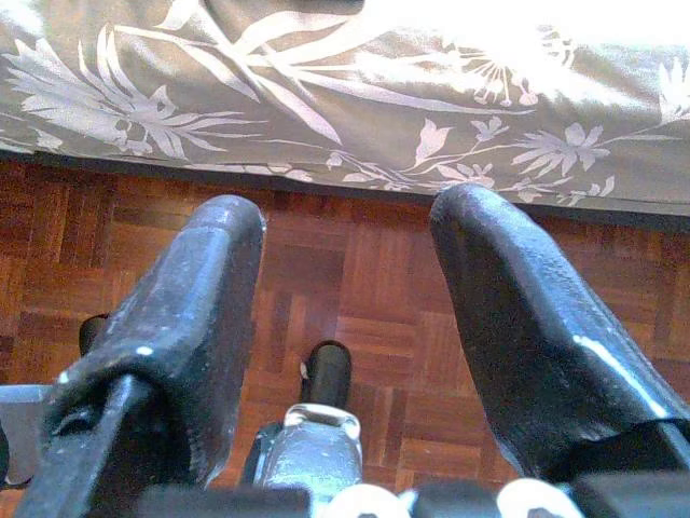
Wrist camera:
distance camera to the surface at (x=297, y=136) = 396 mm.
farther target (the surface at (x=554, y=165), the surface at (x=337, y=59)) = The surface at (x=554, y=165).
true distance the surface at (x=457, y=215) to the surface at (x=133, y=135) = 422 mm.
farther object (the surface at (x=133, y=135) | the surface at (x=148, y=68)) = The surface at (x=133, y=135).
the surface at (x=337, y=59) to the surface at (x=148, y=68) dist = 140 mm.
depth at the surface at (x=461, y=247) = 86 mm.
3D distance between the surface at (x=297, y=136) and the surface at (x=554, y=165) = 252 mm.
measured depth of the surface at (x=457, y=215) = 87 mm.
